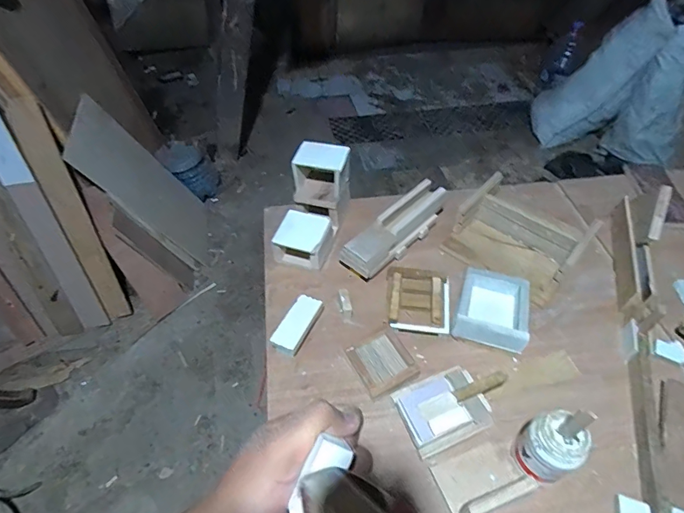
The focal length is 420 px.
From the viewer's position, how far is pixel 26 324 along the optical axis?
1.519 meters

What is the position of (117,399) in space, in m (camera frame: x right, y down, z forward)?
(-0.771, 0.491, 1.454)

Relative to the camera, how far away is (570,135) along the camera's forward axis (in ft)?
7.810

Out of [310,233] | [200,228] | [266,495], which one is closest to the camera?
[266,495]

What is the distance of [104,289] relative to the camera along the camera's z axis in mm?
1570

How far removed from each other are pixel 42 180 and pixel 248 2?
1.079 metres

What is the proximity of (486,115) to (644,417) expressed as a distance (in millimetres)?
2303

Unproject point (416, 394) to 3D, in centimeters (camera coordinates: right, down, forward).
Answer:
(12.8, 23.7, 72.4)

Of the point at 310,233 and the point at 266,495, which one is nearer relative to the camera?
the point at 266,495

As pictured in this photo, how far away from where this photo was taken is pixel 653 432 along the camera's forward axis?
2.248 ft

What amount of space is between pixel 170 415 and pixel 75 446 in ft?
0.958

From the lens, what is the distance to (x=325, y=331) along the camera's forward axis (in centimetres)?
84.3

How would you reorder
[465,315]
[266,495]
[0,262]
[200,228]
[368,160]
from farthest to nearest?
[368,160]
[200,228]
[0,262]
[465,315]
[266,495]

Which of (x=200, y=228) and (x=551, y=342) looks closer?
(x=551, y=342)

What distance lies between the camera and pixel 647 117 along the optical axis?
2102mm

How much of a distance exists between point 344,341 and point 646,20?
236.7 cm

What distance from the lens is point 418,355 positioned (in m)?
0.803

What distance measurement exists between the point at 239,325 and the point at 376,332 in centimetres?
97.6

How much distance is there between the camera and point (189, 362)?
61.70 inches

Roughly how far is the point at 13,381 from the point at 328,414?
5.513 feet

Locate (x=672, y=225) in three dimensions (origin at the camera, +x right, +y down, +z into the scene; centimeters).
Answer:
(79.3, -7.3, 100.9)

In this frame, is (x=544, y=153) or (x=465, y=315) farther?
(x=544, y=153)

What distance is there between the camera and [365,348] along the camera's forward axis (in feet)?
2.637
